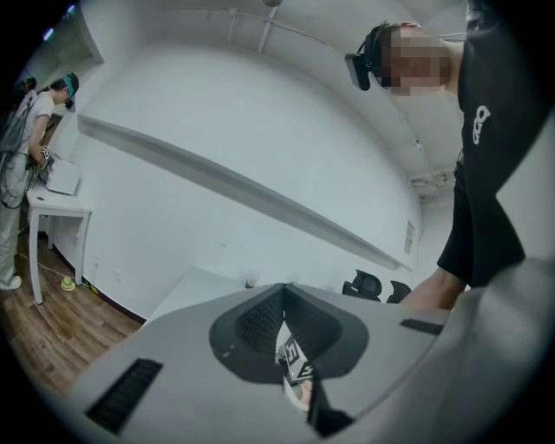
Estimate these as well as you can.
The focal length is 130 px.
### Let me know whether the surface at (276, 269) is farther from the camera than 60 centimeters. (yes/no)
Yes.

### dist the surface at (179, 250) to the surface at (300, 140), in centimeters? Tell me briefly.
About 128.0 centimeters, straight-line.

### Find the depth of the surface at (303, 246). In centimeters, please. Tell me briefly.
Maybe 114.4 centimeters.

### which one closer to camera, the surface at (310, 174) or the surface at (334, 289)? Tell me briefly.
The surface at (310, 174), by the look of it.

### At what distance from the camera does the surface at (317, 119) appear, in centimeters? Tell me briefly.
I'd estimate 106.8 centimeters.

